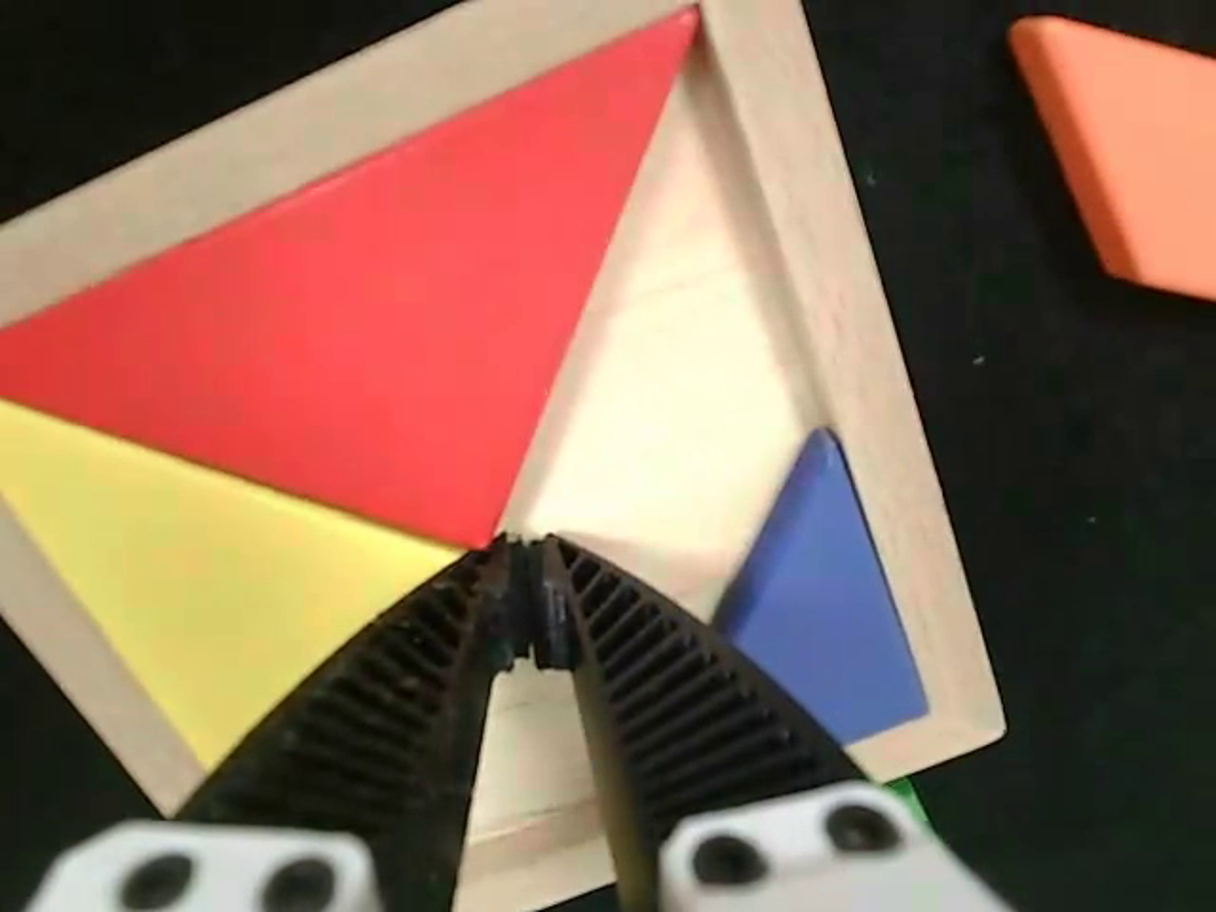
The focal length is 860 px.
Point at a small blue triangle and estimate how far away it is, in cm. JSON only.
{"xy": [831, 595], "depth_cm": 13.0}
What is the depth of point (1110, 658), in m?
0.144
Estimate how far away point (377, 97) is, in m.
0.102
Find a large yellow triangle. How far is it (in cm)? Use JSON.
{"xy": [200, 572], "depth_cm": 12.0}
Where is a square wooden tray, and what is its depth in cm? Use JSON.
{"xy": [836, 323], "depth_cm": 11.6}
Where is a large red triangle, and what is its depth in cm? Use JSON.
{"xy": [363, 323], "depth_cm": 11.0}
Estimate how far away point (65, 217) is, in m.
0.104
